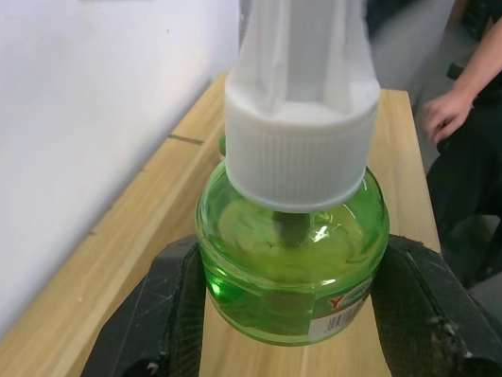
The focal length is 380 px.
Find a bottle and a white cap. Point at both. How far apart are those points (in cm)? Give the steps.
Bottle: at (294, 224), depth ≈ 6.9 cm
White cap: at (302, 87), depth ≈ 5.6 cm
Offset in the image plane ≈ 2.1 cm
Depth offset = 6.9 − 5.6 = 1.3 cm
Total distance = √(offset in the image plane² + depth offset²) = √(2.1² + 1.3²) = 2.5 cm
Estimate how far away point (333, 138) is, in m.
0.057
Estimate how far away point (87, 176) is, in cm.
31.8
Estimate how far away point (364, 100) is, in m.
0.058
